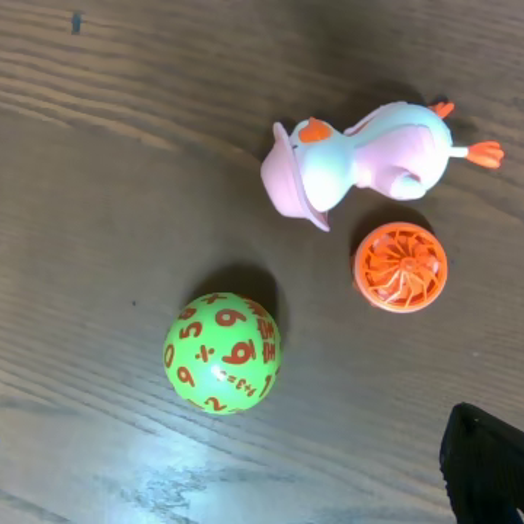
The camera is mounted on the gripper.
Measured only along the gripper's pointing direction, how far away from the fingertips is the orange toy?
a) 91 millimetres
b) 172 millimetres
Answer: b
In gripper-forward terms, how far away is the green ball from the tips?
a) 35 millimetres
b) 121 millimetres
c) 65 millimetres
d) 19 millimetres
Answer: b
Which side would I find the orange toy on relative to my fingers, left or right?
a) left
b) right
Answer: b
